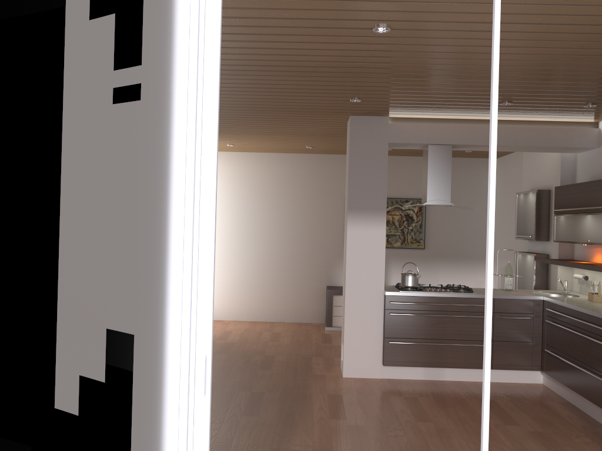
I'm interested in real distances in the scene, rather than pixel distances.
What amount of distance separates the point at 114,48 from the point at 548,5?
6.93 ft

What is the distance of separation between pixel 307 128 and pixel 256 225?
2.56m

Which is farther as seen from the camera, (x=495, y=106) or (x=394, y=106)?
(x=394, y=106)

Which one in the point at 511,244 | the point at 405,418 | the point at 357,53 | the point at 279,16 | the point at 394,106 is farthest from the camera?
the point at 511,244

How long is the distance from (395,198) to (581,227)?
3.47m

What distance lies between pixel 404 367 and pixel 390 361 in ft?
0.64

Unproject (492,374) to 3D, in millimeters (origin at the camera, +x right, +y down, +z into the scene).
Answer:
(1967, 1533, 5342)

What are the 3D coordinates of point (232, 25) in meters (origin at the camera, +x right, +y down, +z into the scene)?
(-0.40, -1.16, 3.02)

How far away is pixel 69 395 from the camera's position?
6.37 feet

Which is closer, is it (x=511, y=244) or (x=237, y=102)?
(x=237, y=102)

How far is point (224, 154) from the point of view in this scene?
834 centimetres

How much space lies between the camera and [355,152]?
17.6ft

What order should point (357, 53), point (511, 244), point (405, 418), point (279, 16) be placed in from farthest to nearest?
point (511, 244) > point (405, 418) > point (357, 53) > point (279, 16)

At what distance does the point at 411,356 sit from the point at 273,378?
142 centimetres

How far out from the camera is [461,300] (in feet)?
17.3

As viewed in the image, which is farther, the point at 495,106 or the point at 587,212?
the point at 587,212

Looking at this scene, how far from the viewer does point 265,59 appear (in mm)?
3624

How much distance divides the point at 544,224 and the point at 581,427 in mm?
2564

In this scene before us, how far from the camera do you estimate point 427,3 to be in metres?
2.65

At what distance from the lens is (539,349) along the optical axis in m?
5.26

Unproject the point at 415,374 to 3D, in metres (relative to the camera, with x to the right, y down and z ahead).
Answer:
(1.18, 1.53, 5.36)

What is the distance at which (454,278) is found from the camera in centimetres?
827

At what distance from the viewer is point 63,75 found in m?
1.94
